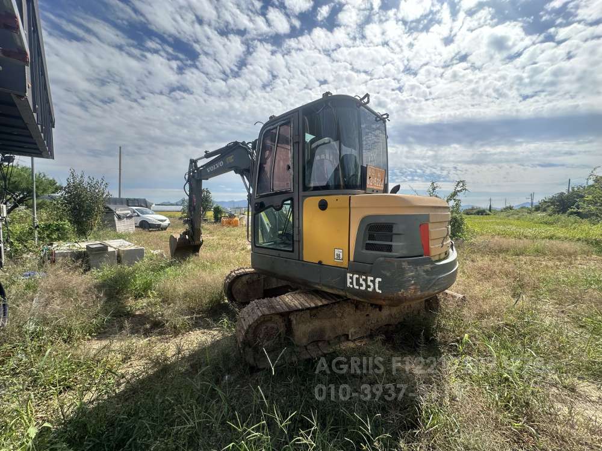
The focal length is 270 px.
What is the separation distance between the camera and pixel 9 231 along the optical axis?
24.2 ft

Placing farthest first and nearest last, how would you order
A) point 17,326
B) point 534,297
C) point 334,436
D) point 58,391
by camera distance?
point 534,297, point 17,326, point 58,391, point 334,436

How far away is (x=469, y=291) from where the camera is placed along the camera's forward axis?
4879mm

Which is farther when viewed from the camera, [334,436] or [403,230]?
[403,230]

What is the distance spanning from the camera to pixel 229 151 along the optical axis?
4969 millimetres

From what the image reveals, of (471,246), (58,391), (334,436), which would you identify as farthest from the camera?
(471,246)

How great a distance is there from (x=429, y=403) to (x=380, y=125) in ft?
10.5

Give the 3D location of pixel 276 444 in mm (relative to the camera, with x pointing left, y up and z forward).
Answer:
(183, -1609, 1947)

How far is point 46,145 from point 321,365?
599cm

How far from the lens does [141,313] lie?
14.4 feet

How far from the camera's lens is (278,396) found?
238 centimetres

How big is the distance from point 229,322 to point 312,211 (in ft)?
7.22

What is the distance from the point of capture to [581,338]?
132 inches

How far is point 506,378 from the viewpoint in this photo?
2553mm

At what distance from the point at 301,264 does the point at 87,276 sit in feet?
14.6

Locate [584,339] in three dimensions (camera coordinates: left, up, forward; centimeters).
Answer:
(-357, -144, 334)

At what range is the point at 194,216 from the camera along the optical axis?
20.5ft

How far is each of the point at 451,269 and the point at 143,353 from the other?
149 inches

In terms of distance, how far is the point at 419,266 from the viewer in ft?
8.55

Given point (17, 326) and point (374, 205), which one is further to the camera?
point (17, 326)

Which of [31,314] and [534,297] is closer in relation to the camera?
[31,314]

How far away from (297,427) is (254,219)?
99.7 inches

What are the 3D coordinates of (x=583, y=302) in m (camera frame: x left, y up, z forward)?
(-4.74, -1.30, 4.46)
